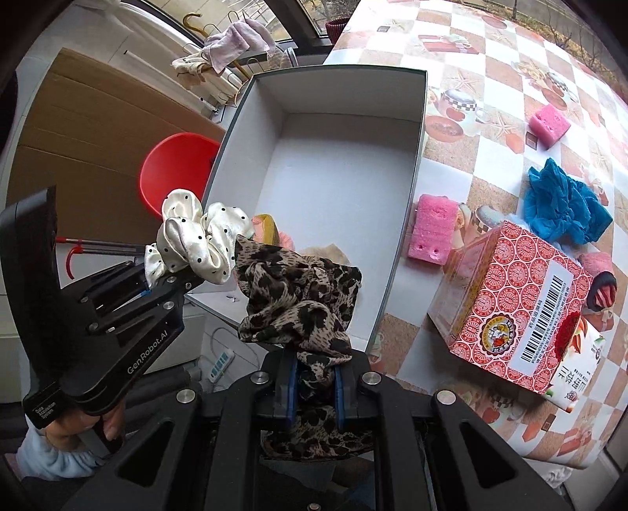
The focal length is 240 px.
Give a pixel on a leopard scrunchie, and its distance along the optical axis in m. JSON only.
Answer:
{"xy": [298, 299], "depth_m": 0.095}

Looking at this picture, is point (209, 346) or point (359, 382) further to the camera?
point (209, 346)

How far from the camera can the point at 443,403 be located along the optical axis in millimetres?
62

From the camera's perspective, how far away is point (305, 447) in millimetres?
84

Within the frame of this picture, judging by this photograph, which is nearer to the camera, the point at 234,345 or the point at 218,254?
the point at 218,254

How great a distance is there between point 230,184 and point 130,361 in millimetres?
230

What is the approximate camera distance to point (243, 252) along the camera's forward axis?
9.9 centimetres

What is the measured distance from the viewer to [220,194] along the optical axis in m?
0.25

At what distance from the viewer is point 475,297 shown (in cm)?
10.6

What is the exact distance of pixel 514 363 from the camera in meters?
0.09

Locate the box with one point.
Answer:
[416, 130]

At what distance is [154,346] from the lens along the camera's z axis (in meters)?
0.10

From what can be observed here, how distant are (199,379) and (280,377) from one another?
1.31 m

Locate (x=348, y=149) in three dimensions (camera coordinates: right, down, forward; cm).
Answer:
(4.1, -15.1, 28.0)

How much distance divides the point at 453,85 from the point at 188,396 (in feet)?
1.37

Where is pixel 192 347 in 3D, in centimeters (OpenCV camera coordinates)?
(-62.4, 39.3, 105.8)

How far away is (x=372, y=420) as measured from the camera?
0.212ft

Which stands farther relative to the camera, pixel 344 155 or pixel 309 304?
pixel 344 155

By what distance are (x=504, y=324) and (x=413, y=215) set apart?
0.17 meters
